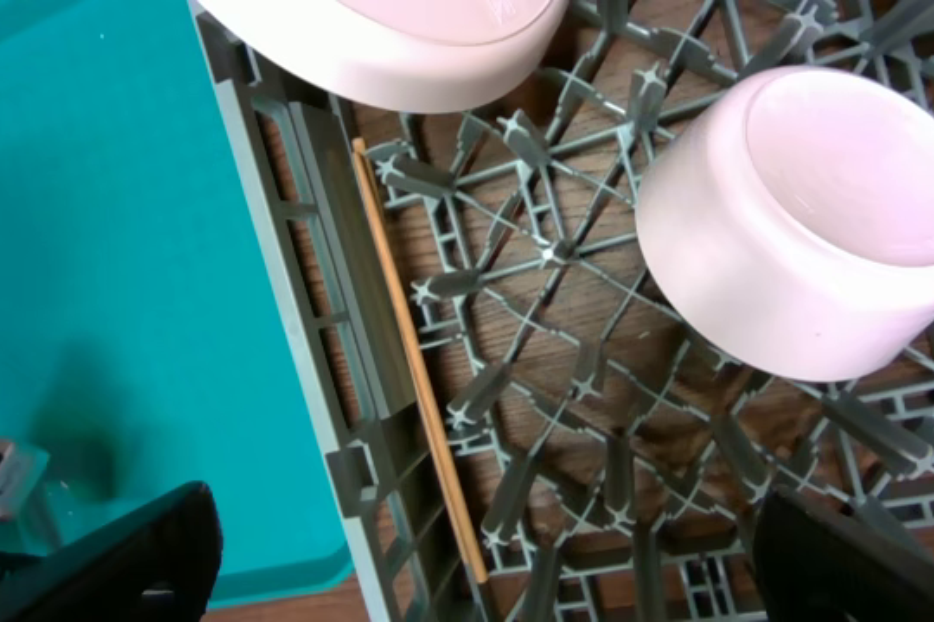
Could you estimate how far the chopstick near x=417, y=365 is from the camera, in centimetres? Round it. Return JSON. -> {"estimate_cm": 30}
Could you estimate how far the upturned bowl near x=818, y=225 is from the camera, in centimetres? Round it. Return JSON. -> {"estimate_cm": 17}
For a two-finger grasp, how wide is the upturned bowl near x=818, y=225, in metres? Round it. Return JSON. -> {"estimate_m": 0.11}
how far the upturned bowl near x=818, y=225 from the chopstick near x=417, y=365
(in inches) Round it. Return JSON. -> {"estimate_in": 8}
